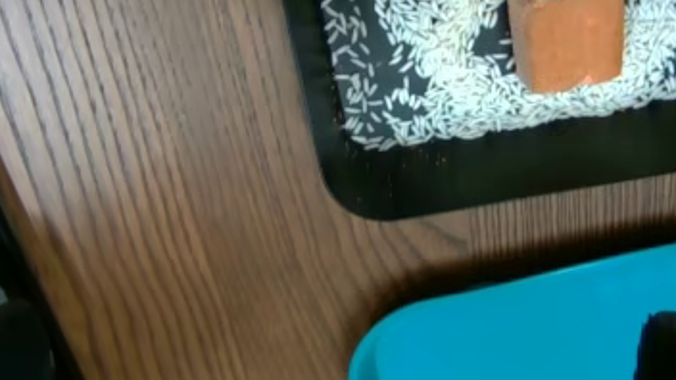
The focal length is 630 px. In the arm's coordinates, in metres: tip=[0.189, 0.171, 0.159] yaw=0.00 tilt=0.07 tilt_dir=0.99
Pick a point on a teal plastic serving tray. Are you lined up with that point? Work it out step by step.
Teal plastic serving tray: at (492, 369)
Where the gripper would land: (325, 40)
Gap right in the image ≈ 0.087 m
Gap up in the image ≈ -0.177 m
Image right, in the arm's axes = (cos(yaw), sin(yaw)) = (cos(0.00), sin(0.00)) = (1.000, 0.000)
Image up, in the arm's axes = (-sin(yaw), cos(yaw)) = (0.000, 1.000)
Move = gap right * image right + gap up * image up = 0.087 * (1.000, 0.000) + (-0.177) * (0.000, 1.000) = (0.087, -0.177) m
New position = tip + move = (0.189, 0.171) + (0.087, -0.177) = (0.276, -0.006) m
Distance to move = sqrt(0.087^2 + (-0.177)^2) = 0.197 m
Lined up (within 0.02 m)? 0.197 >= 0.02, so no
